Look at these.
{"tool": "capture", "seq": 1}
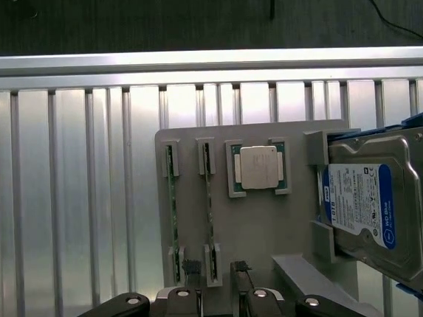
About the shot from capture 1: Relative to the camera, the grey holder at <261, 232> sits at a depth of 31 cm.
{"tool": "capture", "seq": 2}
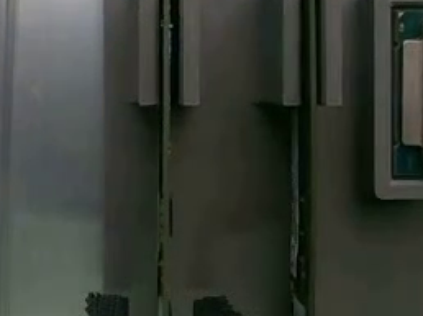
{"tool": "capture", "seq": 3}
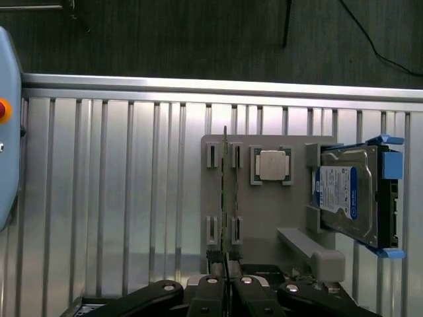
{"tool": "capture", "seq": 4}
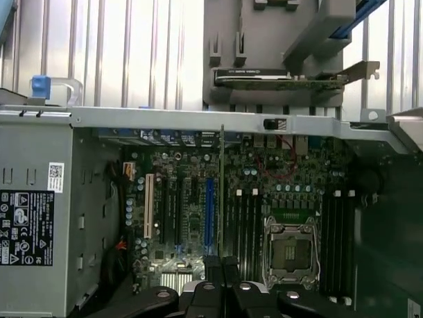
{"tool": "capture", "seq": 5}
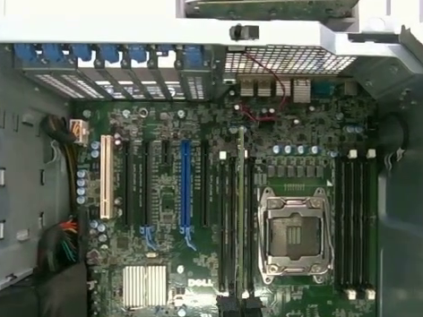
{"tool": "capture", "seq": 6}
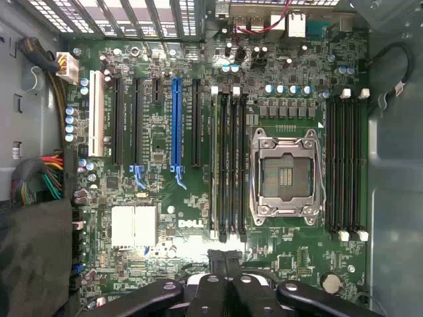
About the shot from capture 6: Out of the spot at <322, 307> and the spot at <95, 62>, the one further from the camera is the spot at <95, 62>.
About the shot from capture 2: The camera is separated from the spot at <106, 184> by 18 cm.
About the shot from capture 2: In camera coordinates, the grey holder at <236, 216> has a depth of 19 cm.
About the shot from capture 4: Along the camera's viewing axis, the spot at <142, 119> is 23 cm out.
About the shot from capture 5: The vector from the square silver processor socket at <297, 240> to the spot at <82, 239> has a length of 22 cm.
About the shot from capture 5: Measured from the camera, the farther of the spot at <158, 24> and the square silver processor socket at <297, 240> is the square silver processor socket at <297, 240>.
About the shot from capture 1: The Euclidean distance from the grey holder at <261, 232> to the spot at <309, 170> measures 8 cm.
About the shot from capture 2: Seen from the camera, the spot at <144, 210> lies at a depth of 19 cm.
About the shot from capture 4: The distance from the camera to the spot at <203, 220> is 38 cm.
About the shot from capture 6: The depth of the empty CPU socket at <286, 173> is 21 cm.
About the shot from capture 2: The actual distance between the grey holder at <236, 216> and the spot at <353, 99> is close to 5 cm.
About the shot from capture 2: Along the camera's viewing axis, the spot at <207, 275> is 19 cm out.
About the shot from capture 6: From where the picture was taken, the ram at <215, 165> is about 21 cm away.
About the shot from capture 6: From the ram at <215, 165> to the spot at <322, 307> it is 13 cm.
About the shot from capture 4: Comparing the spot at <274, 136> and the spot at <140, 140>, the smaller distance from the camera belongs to the spot at <140, 140>.
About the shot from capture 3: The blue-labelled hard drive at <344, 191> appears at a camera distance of 31 cm.
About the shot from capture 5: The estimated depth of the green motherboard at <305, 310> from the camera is 37 cm.
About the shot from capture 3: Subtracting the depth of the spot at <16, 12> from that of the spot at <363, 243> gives -95 cm.
